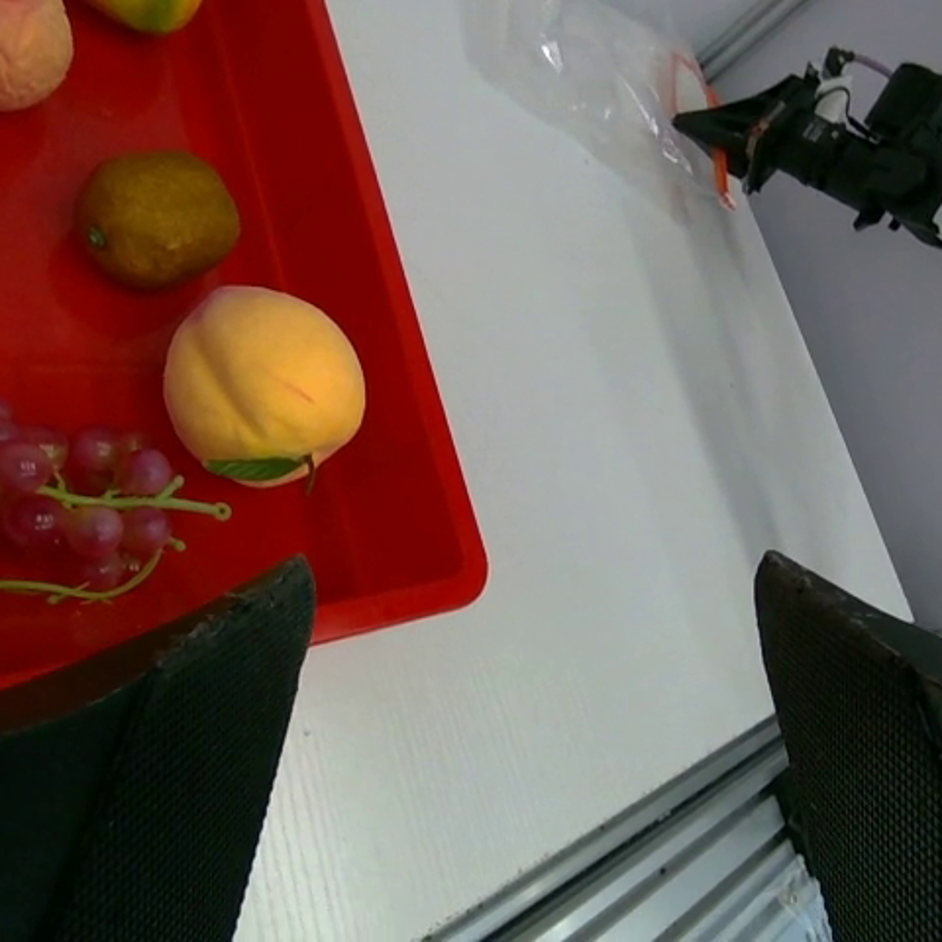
do i go right to grab the brown kiwi?
no
Quick check: fingertips to the brown kiwi, along the approach axis, how far?
7.9 inches
